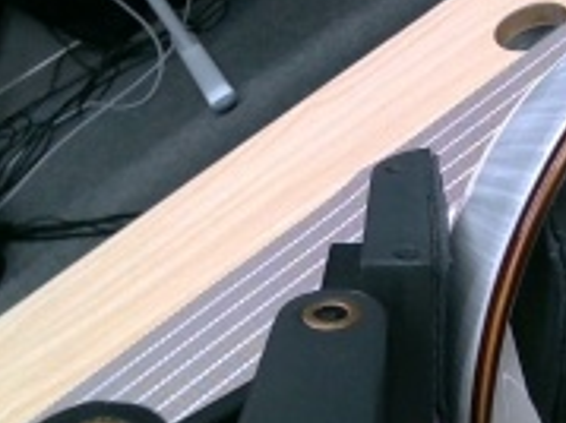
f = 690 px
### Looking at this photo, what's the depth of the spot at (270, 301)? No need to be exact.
36 cm.

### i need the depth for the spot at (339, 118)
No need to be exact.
44 cm.

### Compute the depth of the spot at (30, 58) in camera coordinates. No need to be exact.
225 cm.

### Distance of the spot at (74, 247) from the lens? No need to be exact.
169 cm.

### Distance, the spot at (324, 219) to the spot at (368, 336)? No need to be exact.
32 cm.

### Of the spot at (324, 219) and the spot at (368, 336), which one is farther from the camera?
The spot at (324, 219).

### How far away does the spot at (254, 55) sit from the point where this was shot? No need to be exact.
193 cm.

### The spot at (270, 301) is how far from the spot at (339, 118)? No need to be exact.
14 cm.

